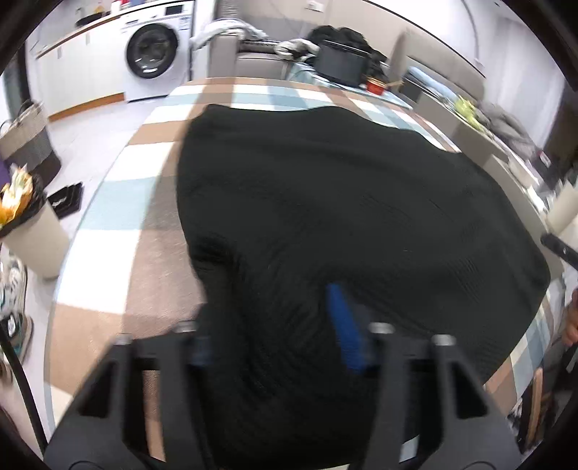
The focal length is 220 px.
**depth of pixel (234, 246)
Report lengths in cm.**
12.9 cm

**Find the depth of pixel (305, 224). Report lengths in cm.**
15.2 cm

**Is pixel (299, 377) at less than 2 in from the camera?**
no

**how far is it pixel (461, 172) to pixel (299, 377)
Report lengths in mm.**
384 mm

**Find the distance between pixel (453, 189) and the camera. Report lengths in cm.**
23.2 cm

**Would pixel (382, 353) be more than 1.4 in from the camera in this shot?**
yes

